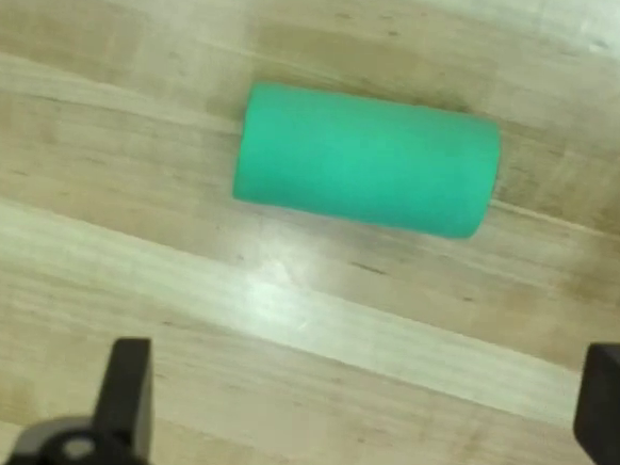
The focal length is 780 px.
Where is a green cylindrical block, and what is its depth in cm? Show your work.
Pixel: (369, 159)
Endpoints: (241, 136), (495, 183)
Span in pixels = √((495 - 241)² + (183 - 136)²) = 258 px
Physical span ≈ 7.4 cm
Distance from the camera = focal length · physical span / span in pixels = 780 · 7.4 / 258 = 22.4 cm
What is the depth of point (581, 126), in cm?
24.7
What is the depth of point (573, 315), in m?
0.280
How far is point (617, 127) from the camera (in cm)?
24.6
